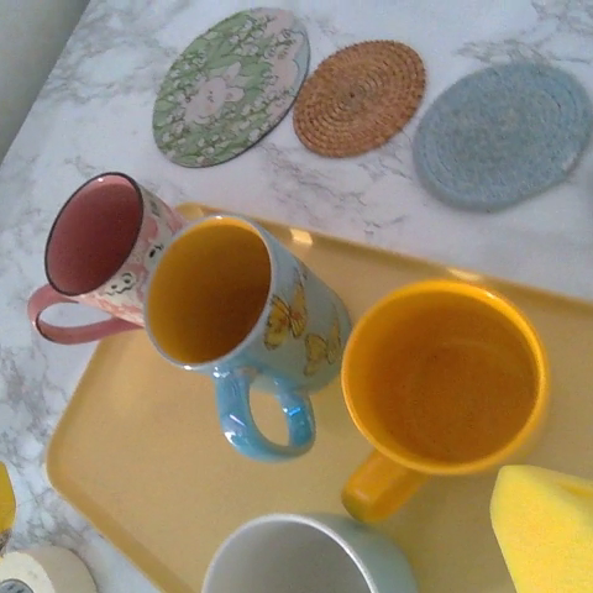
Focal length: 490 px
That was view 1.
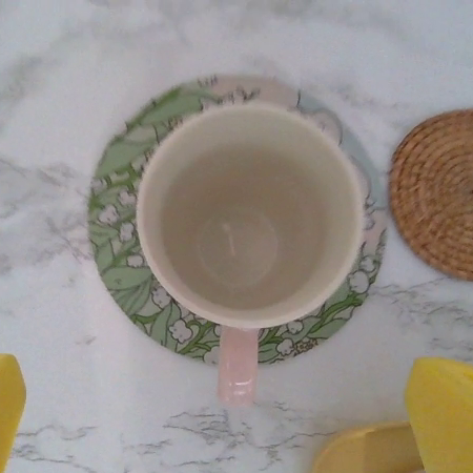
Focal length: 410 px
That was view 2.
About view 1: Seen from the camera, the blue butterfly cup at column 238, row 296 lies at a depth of 13 in.
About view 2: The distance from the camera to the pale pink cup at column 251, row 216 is 10 in.
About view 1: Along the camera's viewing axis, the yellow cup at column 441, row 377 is 11 in out.
